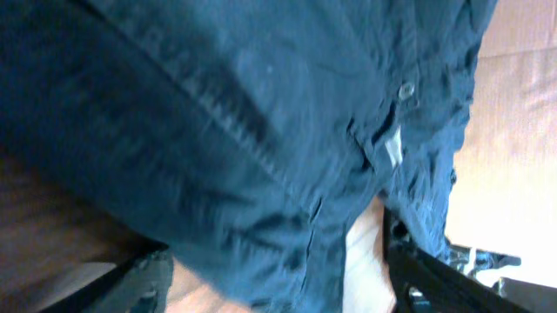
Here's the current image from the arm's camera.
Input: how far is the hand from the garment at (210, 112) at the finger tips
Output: My estimate: 5.6 centimeters.
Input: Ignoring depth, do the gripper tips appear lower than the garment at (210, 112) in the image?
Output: Yes.
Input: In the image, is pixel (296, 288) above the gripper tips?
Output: No.
